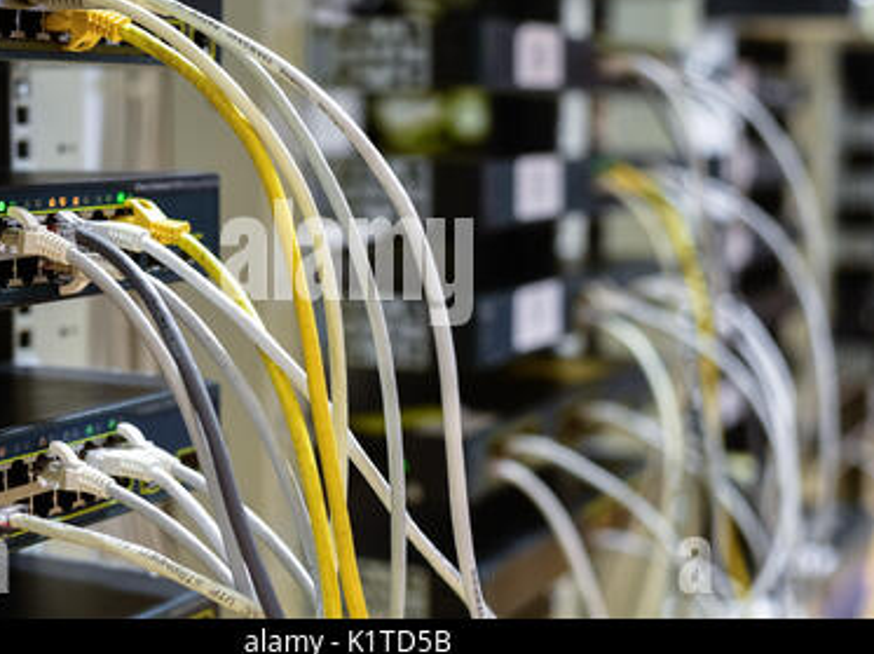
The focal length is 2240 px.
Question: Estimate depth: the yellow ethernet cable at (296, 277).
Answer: 75.4 cm

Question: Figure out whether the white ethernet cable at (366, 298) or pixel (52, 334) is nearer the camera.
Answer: the white ethernet cable at (366, 298)

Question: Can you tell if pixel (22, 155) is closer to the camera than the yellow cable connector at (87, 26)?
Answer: no

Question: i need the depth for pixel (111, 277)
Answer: 74.4 cm

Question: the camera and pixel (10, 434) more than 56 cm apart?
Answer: yes

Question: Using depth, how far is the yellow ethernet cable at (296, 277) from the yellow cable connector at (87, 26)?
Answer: 11.2 cm

